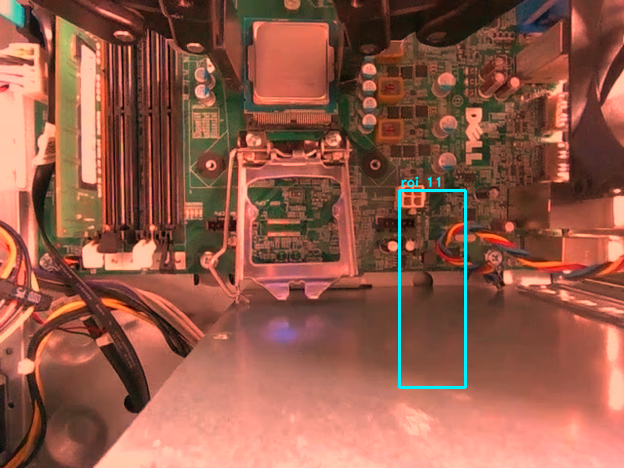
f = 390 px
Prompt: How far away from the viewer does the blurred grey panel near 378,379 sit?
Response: Roughly 3.1 in.

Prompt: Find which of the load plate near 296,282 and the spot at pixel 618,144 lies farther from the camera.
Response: The load plate near 296,282 is the more distant one.

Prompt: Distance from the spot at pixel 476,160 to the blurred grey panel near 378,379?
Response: Around 5.3 in, point to point.

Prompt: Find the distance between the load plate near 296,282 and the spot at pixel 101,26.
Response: Looks like 4.1 in.

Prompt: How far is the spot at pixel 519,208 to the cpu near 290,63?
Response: It's about 4.7 in.

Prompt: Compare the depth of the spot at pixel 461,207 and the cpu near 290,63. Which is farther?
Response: The spot at pixel 461,207 is further.

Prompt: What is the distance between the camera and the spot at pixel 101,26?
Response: 4.0 in.

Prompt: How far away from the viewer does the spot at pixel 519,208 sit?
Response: It's 6.8 in away.

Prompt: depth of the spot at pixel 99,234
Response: It's 6.4 in away.

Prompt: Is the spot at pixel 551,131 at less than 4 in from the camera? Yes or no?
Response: no

